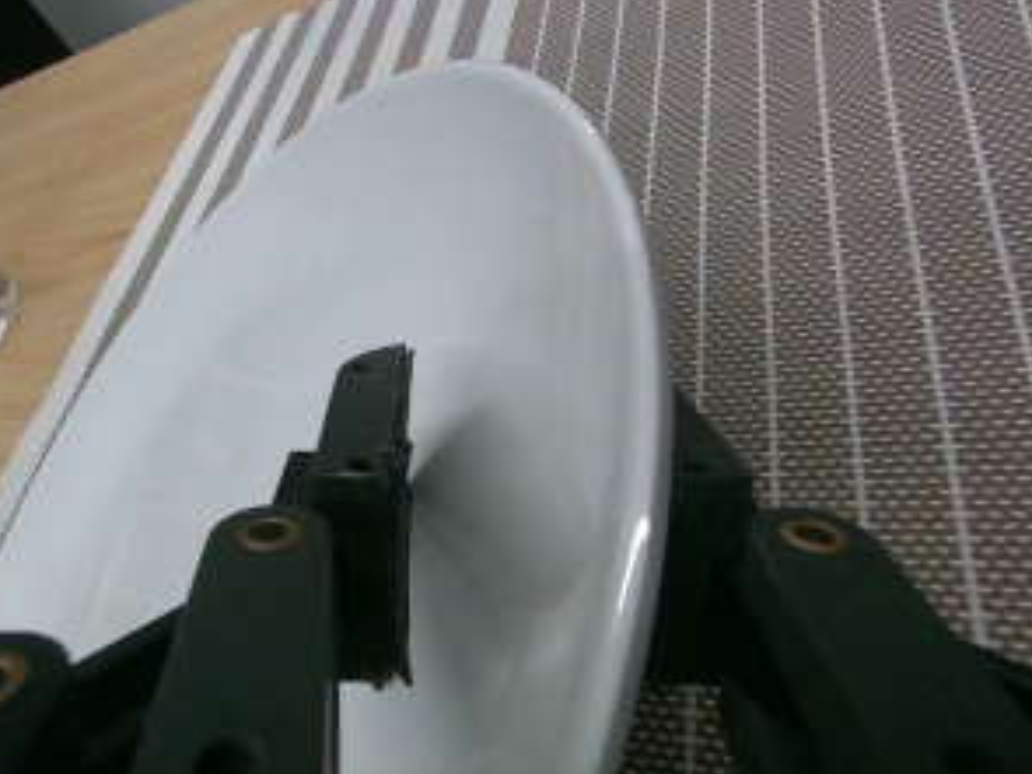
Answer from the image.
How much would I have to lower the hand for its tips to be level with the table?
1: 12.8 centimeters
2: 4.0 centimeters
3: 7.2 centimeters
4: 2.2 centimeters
2: 4.0 centimeters

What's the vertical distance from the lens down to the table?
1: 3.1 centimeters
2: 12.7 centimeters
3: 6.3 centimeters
2: 12.7 centimeters

